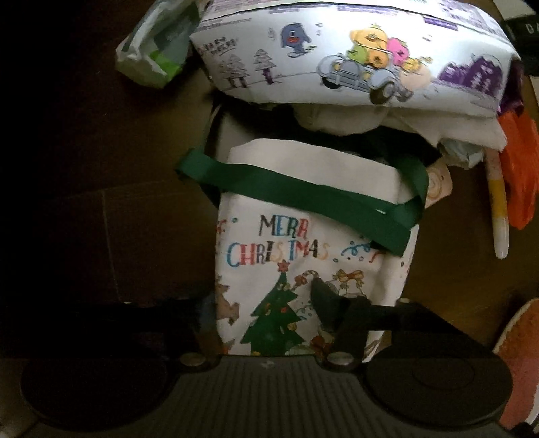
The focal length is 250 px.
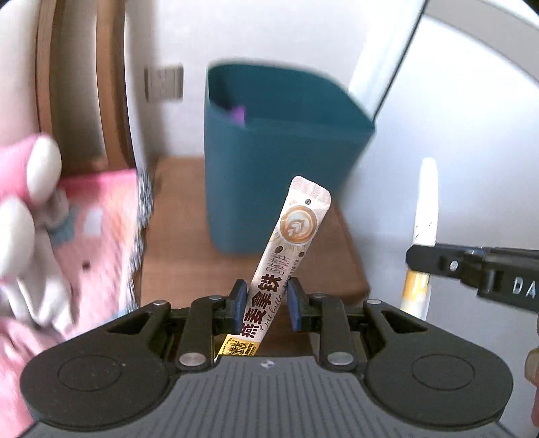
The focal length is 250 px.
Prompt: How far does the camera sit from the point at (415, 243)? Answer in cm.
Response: 16.2 cm

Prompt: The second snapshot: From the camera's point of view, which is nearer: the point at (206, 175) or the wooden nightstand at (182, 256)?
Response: the point at (206, 175)

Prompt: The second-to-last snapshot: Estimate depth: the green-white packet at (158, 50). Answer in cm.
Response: 11.2 cm

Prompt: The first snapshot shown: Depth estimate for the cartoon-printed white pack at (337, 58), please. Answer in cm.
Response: 7.9 cm

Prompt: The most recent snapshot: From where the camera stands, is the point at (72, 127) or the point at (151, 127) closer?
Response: the point at (72, 127)

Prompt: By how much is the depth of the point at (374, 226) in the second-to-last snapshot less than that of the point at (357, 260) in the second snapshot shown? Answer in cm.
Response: 41.9 cm

